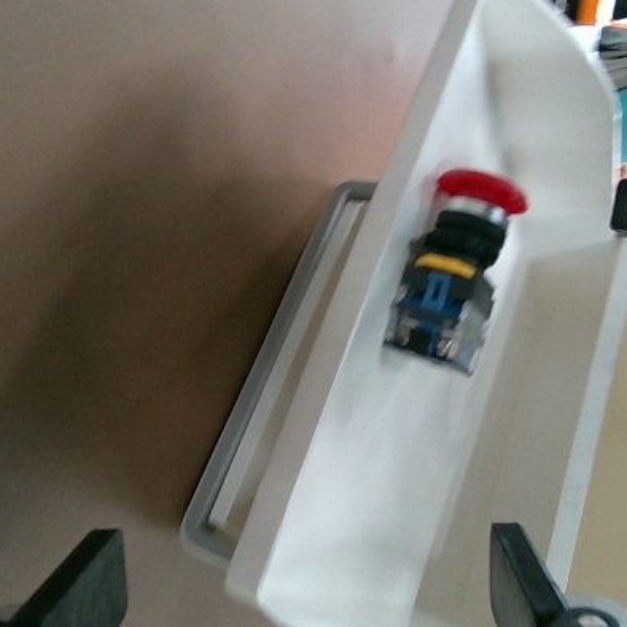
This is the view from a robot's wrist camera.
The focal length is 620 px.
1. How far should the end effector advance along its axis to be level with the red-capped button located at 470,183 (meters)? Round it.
0.14m in the pointing direction.
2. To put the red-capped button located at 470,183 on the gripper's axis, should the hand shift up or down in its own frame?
Move up.
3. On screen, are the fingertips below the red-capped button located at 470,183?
Yes.
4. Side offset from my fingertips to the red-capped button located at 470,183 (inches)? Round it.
Should be 3in to the right.
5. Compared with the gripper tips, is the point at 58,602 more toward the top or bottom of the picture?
The point at 58,602 is nearer the bottom of the picture than the gripper tips.
